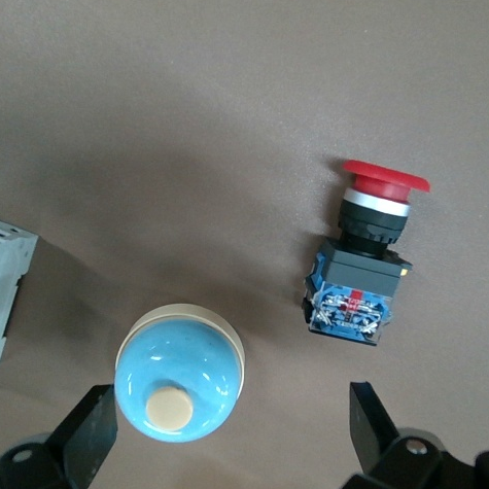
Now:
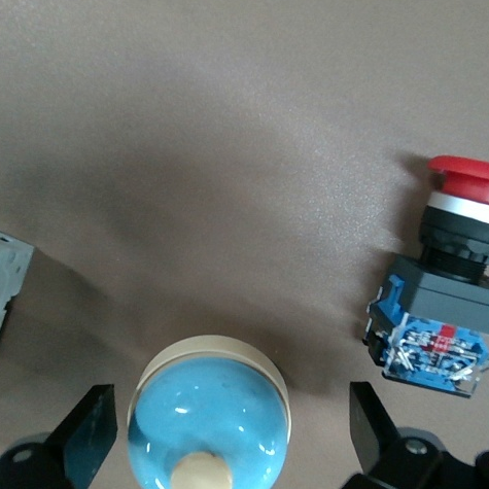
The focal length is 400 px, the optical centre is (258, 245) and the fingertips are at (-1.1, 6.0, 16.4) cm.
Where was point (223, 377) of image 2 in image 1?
[187, 333]
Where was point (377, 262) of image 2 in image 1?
[310, 243]
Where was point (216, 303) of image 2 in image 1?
[184, 277]
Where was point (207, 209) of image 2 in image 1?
[175, 203]
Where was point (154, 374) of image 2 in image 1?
[136, 333]
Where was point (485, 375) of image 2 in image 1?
[386, 327]
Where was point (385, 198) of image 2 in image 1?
[315, 192]
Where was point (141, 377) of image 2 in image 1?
[126, 336]
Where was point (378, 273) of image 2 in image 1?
[312, 252]
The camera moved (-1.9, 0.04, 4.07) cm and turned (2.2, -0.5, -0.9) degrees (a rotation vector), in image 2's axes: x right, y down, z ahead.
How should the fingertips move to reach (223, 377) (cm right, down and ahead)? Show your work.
Same point in image 1: (187, 333)
Lens distortion: small
Without the rotation = (187, 333) rotated by (-2.2, 0.5, 0.9) degrees = (188, 348)
Shift in x = 188 - 223 = -35 px
Pixels from centre = 188 - 258 = -70 px
Depth = (focal length · move right - pixels from centre · move ahead) / shift = (400 · (-1.9) - (-70) · 4.07) / (-35) = (-760 - (-284.9)) / (-35) = -475.1 / (-35) = 13.6 cm
Right of the camera = (x - centre x) · depth / focal length = (223 - 258) · 13.6 / 400 = -1.2 cm
Down from the camera = (y - centre y) · depth / focal length = (377 - 245) · 13.6 / 400 = 4.5 cm
From the fingertips = (right, down, depth) - fingertips = (-1.2, 4.5, 13.6) - (-1.1, 6.0, 16.4) = (-0.1, -1.5, -2.8) cm
Would closing now pinch that exact spot? maybe
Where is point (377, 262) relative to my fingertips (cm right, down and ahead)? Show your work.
Same point in image 1: (310, 243)
Lens distortion: small
Without the rotation = (310, 243) rotated by (-2.2, 0.5, 0.9) degrees = (313, 259)
Shift in x = 313 - 377 = -64 px
Pixels from centre = 313 - 258 = 55 px
Depth = (focal length · move right - pixels from centre · move ahead) / shift = (400 · (-1.9) - 55 · 4.07) / (-64) = (-760 - 223.85) / (-64) = -983.85 / (-64) = 15.4 cm
Right of the camera = (x - centre x) · depth / focal length = (377 - 258) · 15.4 / 400 = 4.6 cm
Down from the camera = (y - centre y) · depth / focal length = (262 - 245) · 15.4 / 400 = 0.7 cm
From the fingertips = (right, down, depth) - fingertips = (4.6, 0.7, 15.4) - (-1.1, 6.0, 16.4) = (5.7, -5.3, -1.0) cm
Would closing now pinch that exact spot? no
